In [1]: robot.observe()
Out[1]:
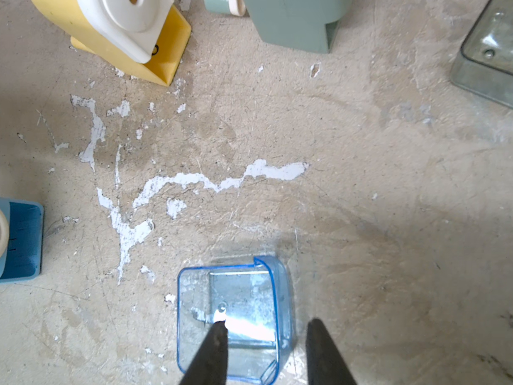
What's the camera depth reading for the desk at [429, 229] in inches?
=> 5.8
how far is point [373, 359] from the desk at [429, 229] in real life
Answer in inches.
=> 2.7
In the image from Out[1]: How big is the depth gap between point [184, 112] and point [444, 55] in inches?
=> 2.1
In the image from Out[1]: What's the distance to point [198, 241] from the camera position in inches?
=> 7.5
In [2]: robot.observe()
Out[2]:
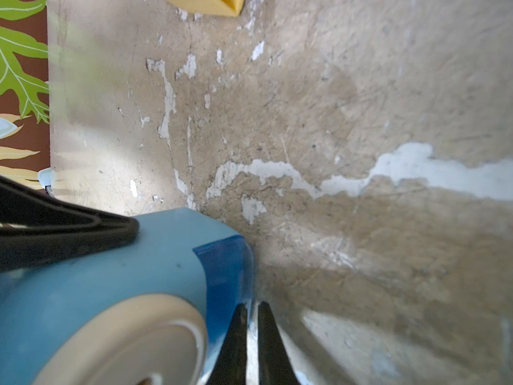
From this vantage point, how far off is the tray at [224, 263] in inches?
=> 3.6
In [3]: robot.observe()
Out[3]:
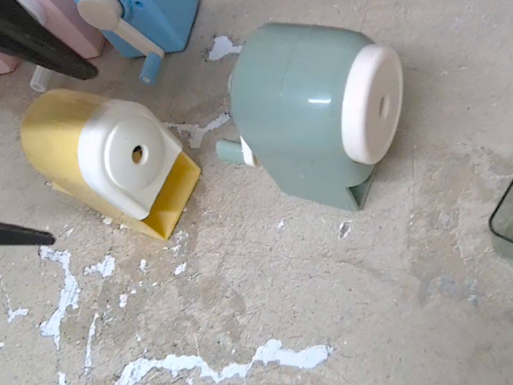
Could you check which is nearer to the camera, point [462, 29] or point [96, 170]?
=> point [96, 170]
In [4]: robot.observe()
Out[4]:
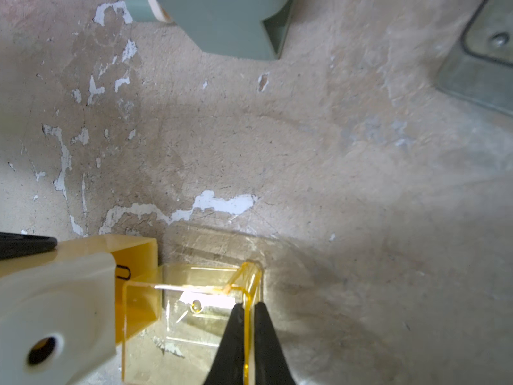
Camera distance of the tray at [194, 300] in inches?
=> 5.0
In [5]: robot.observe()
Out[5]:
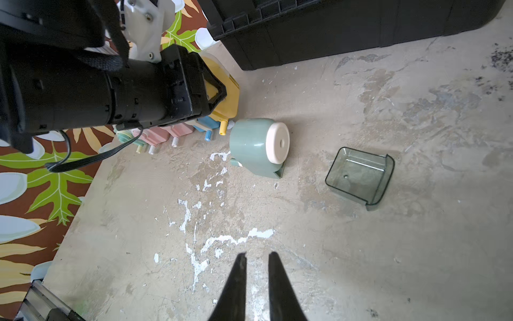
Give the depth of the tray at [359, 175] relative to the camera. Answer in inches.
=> 8.8
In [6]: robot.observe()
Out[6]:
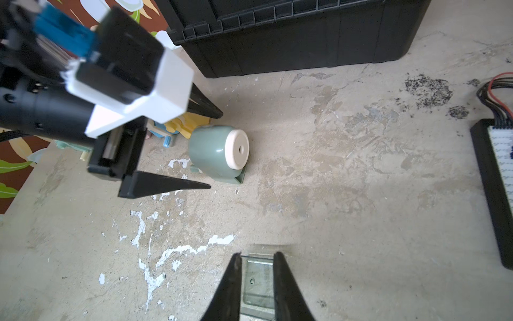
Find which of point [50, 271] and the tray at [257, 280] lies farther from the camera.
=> point [50, 271]
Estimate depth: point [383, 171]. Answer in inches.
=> 8.7
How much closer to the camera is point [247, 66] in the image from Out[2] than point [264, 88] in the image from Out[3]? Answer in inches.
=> 4.6
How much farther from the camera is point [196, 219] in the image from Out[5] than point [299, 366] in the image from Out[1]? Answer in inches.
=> 6.3
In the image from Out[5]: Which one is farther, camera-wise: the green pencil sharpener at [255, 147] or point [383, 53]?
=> point [383, 53]
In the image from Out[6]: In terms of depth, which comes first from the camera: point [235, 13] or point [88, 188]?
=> point [235, 13]
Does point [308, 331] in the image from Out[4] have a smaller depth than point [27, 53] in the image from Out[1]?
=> yes
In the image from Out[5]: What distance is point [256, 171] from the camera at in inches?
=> 10.6
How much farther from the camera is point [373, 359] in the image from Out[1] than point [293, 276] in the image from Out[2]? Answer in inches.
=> 2.1
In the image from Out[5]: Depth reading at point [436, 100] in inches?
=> 8.5
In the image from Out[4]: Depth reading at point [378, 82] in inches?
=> 4.0
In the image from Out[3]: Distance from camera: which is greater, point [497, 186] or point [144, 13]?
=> point [144, 13]
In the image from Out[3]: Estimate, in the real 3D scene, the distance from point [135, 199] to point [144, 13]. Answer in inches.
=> 5.6
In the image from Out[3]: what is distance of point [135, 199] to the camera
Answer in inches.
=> 10.7
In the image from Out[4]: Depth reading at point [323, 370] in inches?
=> 4.2
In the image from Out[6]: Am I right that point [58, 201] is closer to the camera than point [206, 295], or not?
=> no
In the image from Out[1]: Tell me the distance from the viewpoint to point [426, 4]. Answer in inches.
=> 6.4
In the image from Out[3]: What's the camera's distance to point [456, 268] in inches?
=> 9.2
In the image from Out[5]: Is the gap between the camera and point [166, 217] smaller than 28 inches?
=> yes
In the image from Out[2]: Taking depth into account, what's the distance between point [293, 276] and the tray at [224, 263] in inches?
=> 1.2
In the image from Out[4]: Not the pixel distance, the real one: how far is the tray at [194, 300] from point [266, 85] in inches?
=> 4.9
